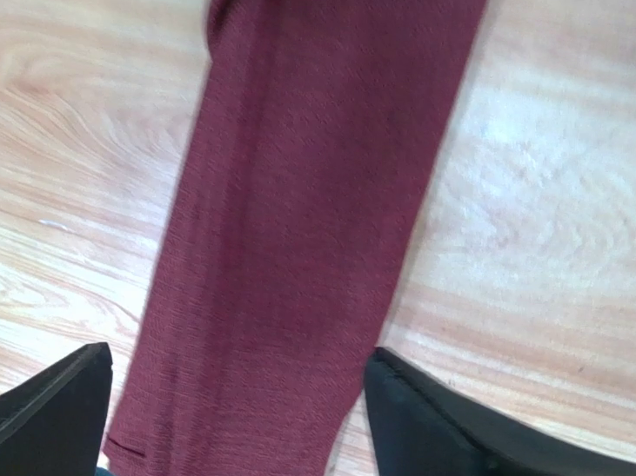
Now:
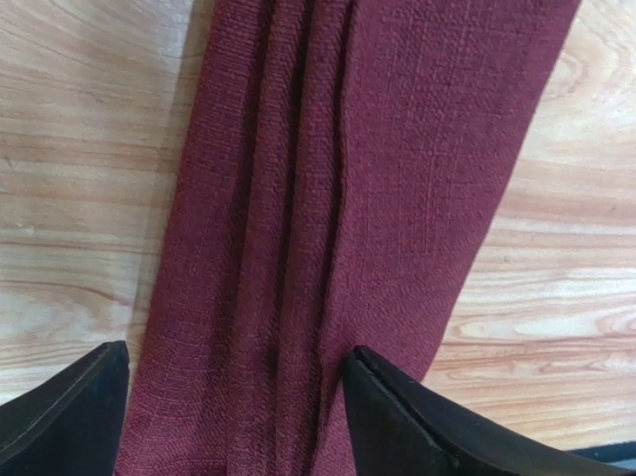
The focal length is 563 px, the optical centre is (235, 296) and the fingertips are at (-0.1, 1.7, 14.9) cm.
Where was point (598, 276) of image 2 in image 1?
[577, 436]
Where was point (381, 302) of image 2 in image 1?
[259, 362]
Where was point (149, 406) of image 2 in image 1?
[128, 390]
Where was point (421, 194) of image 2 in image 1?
[294, 289]
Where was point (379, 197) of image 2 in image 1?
[253, 280]
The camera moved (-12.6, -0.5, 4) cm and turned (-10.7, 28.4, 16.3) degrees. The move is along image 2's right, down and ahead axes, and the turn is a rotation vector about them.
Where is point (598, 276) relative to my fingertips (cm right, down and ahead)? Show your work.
Match in image 1: (577, 436)
Lens distortion: small
With the camera's turn undone = (577, 436) rotated by (10.7, -28.4, -16.3) degrees = (270, 267)
Parallax in x = 270 − 598 = -328 px
Pixels from centre = 270 − 235 = 35 px
Depth = (focal length × move right − pixels from centre × move ahead) / parallax = (563 × (-12.6) − 35 × 4) / (-328) = (-7093.8 − 140) / (-328) = -7233.8 / (-328) = 22.1 cm
Right of the camera = (x − centre x) × depth / focal length = (598 − 235) × 22.1 / 563 = 14.2 cm
Down from the camera = (y − centre y) × depth / focal length = (276 − 296) × 22.1 / 563 = -0.8 cm
From the fingertips = (right, down, depth) − fingertips = (14.2, -0.8, 22.1) − (-0.1, 1.7, 14.9) = (14.3, -2.5, 7.2) cm
Between the fingers? no
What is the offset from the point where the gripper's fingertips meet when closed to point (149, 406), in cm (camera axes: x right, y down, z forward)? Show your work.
Match in image 1: (128, 390)
Lens distortion: small
With the camera's turn undone = (128, 390) rotated by (10.7, -28.4, -16.3) degrees = (-187, 371)
Parallax in x = -187 − 149 = -336 px
Pixels from centre = -187 − 235 = -422 px
Depth = (focal length × move right − pixels from centre × move ahead) / parallax = (563 × (-12.6) − (-422) × 4) / (-336) = (-7093.8 − (-1688)) / (-336) = -5405.8 / (-336) = 16.1 cm
Right of the camera = (x − centre x) × depth / focal length = (149 − 235) × 16.1 / 563 = -2.5 cm
Down from the camera = (y − centre y) × depth / focal length = (406 − 296) × 16.1 / 563 = 3.1 cm
From the fingertips = (right, down, depth) − fingertips = (-2.5, 3.1, 16.1) − (-0.1, 1.7, 14.9) = (-2.4, 1.4, 1.2) cm
Between the fingers? maybe
